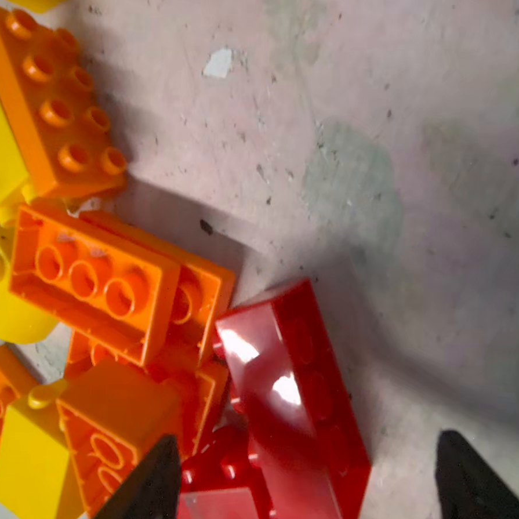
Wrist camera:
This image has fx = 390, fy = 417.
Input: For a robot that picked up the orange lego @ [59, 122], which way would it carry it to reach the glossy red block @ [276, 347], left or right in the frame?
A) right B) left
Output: A) right
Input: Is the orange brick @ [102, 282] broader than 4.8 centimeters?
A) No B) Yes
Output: A) No
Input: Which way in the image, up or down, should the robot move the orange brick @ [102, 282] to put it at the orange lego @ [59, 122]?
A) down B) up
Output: B) up
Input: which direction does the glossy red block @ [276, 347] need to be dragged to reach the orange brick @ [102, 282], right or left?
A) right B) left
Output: B) left
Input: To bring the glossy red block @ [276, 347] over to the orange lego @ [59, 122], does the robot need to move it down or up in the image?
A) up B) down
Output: A) up
